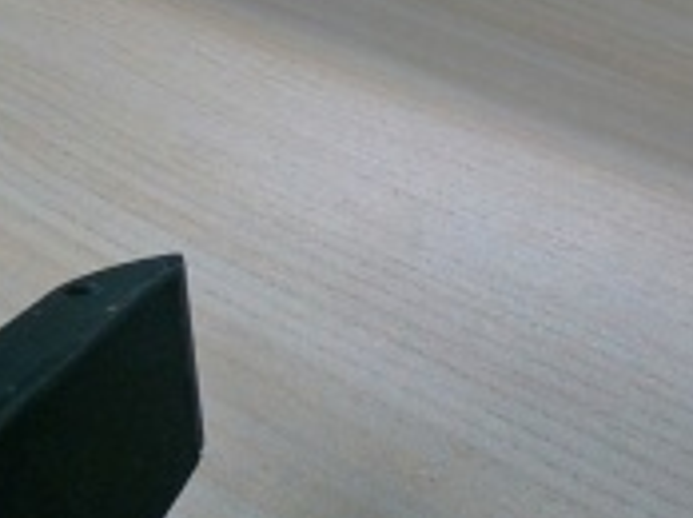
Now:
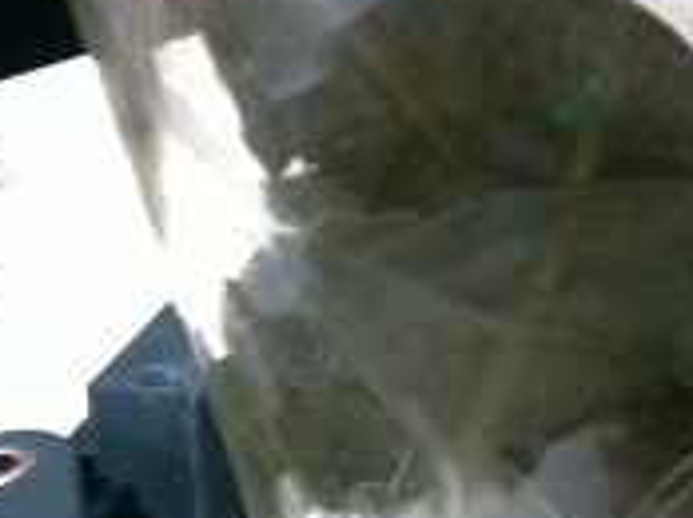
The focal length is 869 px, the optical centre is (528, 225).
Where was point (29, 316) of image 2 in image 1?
out of view
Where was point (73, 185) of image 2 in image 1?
out of view
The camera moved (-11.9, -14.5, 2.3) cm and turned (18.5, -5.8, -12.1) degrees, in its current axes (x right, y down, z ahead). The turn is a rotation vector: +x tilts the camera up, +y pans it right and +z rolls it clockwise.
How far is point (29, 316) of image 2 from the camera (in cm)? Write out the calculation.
Match in image 1: out of view, so can't triangulate
Estimated depth ~ 30.5 cm
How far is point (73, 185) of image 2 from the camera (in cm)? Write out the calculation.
Match in image 1: out of view, so can't triangulate
Estimated depth ~ 37.3 cm
